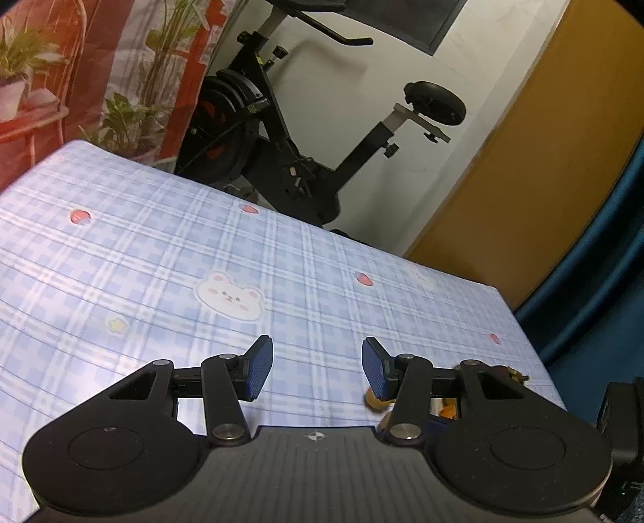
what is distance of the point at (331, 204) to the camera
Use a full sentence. The point at (331, 204) is at a depth of 41.8in.
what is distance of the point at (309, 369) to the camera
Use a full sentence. The point at (309, 369) is at a depth of 10.0in.
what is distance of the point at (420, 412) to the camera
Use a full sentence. The point at (420, 412) is at a depth of 2.7in.
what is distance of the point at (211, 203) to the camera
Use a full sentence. The point at (211, 203) is at a depth of 14.7in.
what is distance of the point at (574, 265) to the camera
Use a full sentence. The point at (574, 265) is at a depth of 20.6in.
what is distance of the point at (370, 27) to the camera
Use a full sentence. The point at (370, 27) is at a depth of 35.1in.
